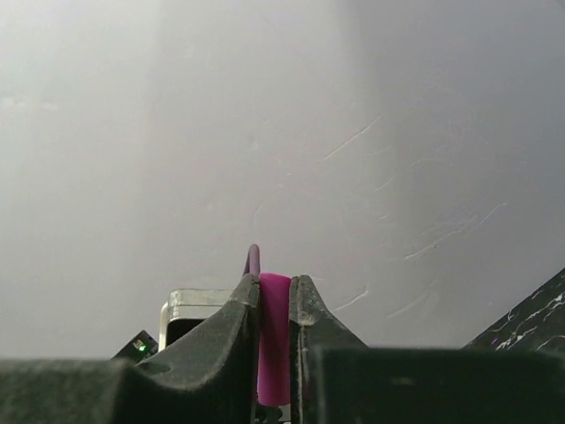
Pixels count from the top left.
measured depth of point (223, 214) ... 67.3 centimetres.
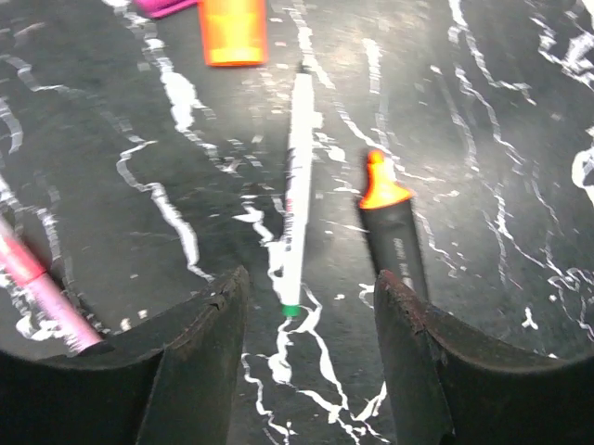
measured depth of point (225, 415) ... 11.4 centimetres.
